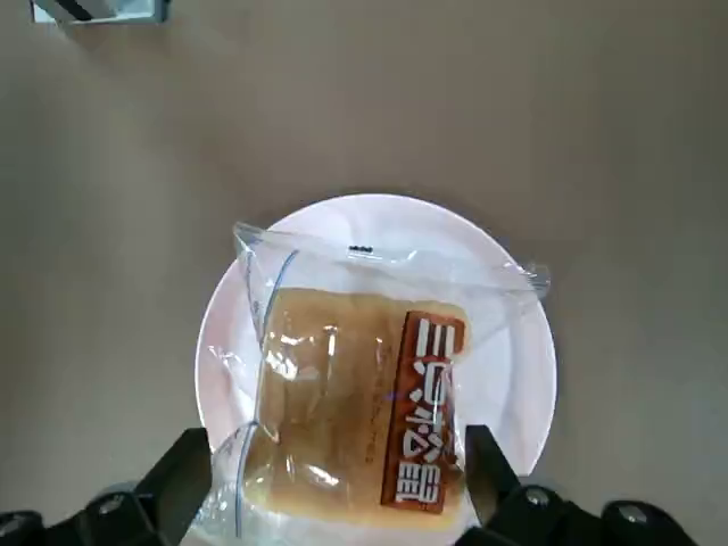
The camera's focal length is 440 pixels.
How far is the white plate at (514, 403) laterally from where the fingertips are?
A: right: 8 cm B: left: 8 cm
A
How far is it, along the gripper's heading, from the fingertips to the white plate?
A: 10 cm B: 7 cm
B
